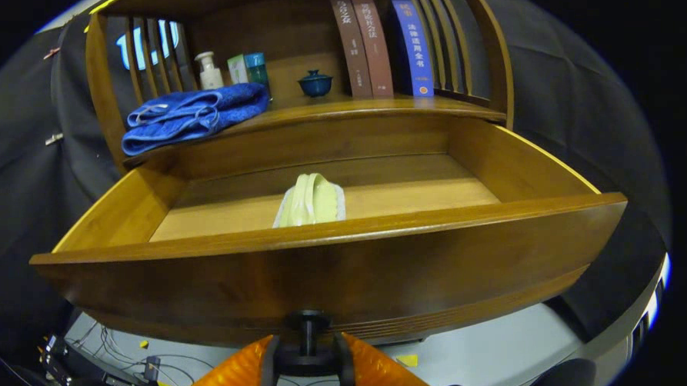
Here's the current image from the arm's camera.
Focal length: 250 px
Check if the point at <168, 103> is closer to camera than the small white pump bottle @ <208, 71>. Yep.
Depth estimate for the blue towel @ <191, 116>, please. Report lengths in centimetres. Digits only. 25.3
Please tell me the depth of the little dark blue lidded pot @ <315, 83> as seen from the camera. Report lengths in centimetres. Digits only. 44.6
